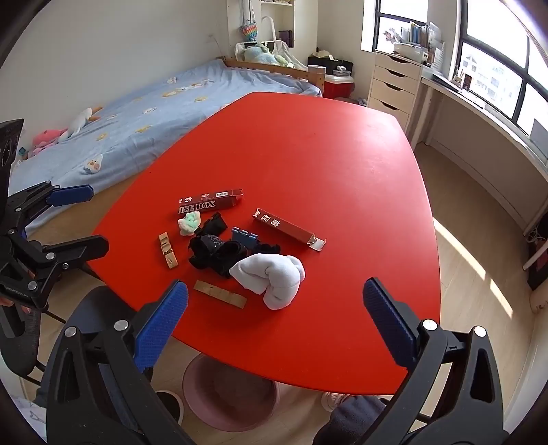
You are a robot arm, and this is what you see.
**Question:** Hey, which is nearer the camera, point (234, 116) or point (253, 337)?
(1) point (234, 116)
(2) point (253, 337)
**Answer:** (2) point (253, 337)

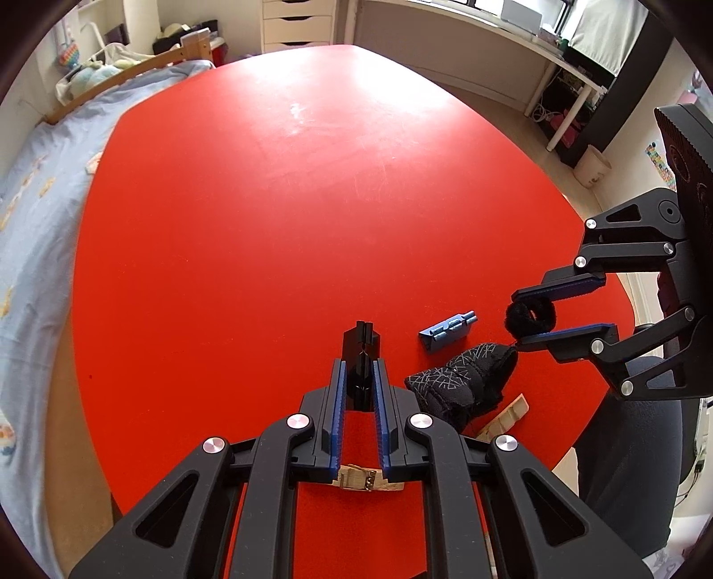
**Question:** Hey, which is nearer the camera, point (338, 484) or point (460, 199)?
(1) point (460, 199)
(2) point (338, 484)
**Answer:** (2) point (338, 484)

